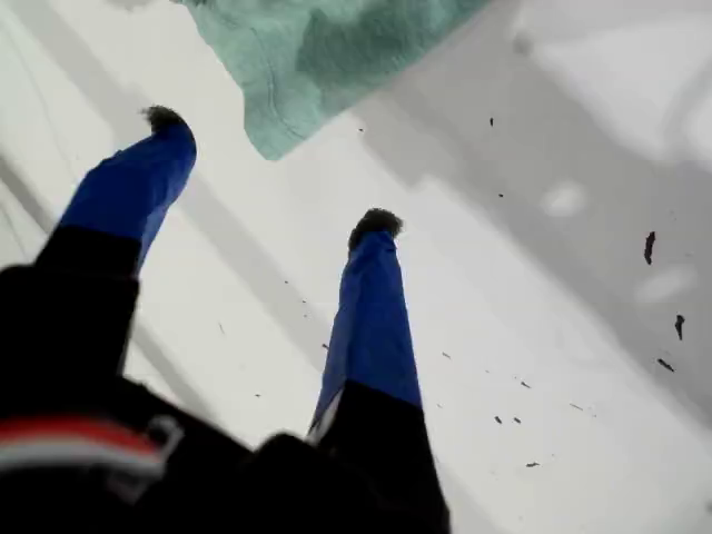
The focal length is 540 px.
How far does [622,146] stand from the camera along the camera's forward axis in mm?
141

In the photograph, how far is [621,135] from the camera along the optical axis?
0.461 feet

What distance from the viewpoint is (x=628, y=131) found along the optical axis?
0.139 m

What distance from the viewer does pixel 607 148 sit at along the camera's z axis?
14.4 centimetres
